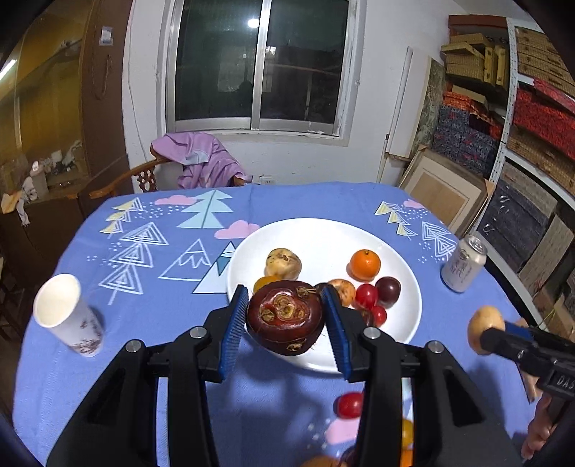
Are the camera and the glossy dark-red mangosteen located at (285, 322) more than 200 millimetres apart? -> No.
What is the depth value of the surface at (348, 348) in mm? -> ~71 millimetres.
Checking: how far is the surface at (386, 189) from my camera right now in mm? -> ~588 millimetres.
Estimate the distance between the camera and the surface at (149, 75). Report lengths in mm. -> ~809 millimetres.
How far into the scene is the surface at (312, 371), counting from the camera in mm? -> ~201 millimetres.
